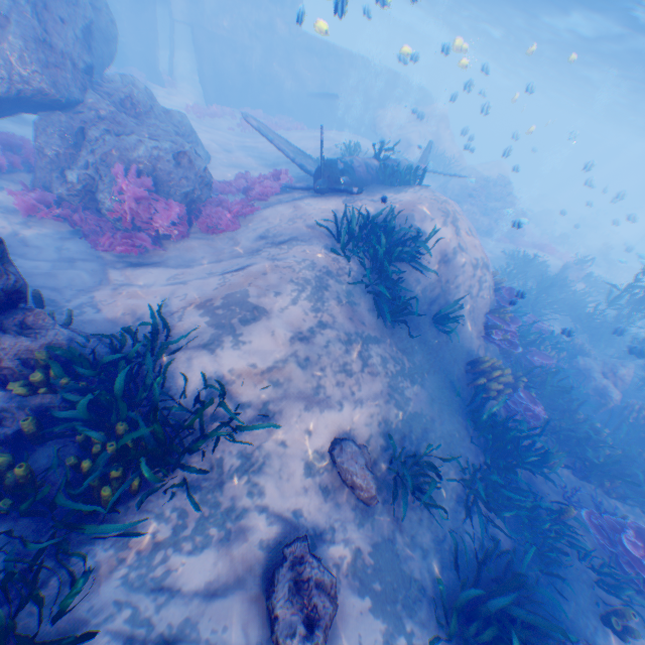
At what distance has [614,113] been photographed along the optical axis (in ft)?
131

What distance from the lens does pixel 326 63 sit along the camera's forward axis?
1072 inches

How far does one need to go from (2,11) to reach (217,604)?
13755 mm

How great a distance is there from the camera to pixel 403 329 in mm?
8500

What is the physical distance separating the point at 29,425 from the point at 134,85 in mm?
14345

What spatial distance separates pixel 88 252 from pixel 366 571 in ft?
30.9

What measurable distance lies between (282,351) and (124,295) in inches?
161

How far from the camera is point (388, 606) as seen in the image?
16.3 feet

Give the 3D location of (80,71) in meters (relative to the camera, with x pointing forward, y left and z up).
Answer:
(9.66, 7.26, 7.53)

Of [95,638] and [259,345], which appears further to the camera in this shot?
[259,345]

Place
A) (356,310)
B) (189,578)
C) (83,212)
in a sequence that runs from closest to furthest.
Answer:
1. (189,578)
2. (356,310)
3. (83,212)

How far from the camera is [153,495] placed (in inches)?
185

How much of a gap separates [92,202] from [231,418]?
310 inches

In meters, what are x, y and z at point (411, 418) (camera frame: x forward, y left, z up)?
(7.18, -1.99, -2.14)

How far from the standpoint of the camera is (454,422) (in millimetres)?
7824

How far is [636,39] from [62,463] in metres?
32.5

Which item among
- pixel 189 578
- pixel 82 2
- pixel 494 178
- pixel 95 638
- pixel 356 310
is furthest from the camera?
pixel 494 178

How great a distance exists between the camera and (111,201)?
8445 millimetres

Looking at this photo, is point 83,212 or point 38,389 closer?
point 38,389

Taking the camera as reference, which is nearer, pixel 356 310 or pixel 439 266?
pixel 356 310

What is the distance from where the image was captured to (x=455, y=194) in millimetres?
23500

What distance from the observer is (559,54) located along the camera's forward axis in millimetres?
28234

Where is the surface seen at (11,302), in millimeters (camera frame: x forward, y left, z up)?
(4980, 4801, 303)
